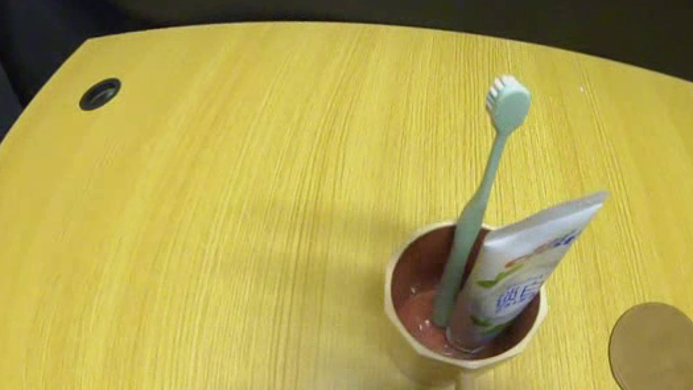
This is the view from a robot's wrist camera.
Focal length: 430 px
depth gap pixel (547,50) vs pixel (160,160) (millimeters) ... 89
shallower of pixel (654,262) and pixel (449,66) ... pixel (654,262)
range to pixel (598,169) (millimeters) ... 326
